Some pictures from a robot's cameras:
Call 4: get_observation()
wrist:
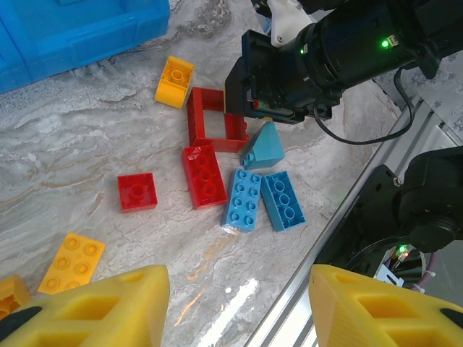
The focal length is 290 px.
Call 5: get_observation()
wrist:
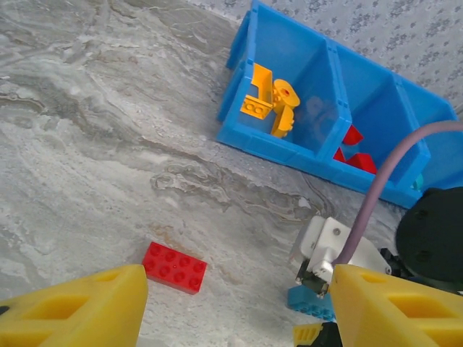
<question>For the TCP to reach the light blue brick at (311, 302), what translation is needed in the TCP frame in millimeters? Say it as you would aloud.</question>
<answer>eighty-two millimetres to the right, one hundred ninety-three millimetres down and one hundred fifty-four millimetres forward</answer>
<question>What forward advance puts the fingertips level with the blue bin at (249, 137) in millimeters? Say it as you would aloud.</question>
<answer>two hundred ninety-four millimetres</answer>
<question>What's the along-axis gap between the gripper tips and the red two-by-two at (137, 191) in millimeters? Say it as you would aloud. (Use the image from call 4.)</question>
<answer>one hundred sixty-one millimetres</answer>
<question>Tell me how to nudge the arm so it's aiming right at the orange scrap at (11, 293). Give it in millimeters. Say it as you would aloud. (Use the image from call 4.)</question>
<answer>one hundred fifty-seven millimetres to the left and eighty-six millimetres down</answer>
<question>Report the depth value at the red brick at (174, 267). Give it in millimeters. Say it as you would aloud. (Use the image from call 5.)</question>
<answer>two hundred eighty-seven millimetres</answer>
